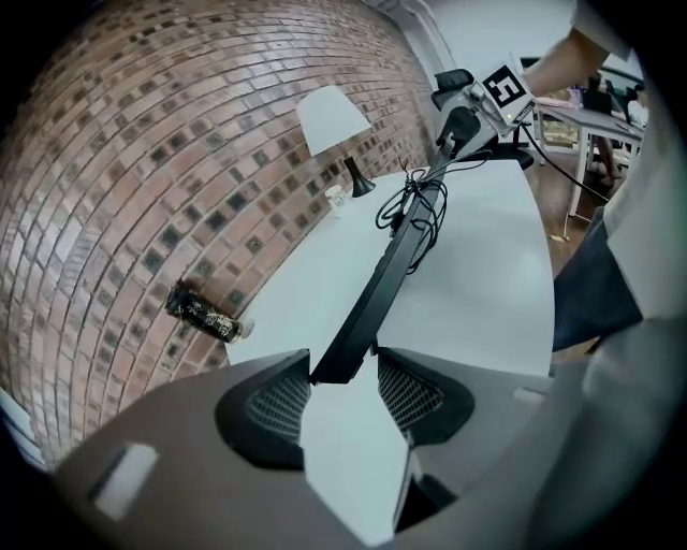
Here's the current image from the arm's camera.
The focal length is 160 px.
So which is further, the keyboard located at (393, 264) or the point at (392, 178)?
A. the keyboard located at (393, 264) B. the point at (392, 178)
B
which one closer to camera, the point at (389, 275) or the point at (469, 235)?
A. the point at (389, 275) B. the point at (469, 235)
A
distance camera the point at (257, 297)
A. 45.3 centimeters B. 67.7 centimeters
A
Work out how far the point at (240, 341) is from the camera's viewpoint.
A. 35.5 centimeters B. 16.3 centimeters C. 3.4 centimeters D. 7.5 centimeters
A
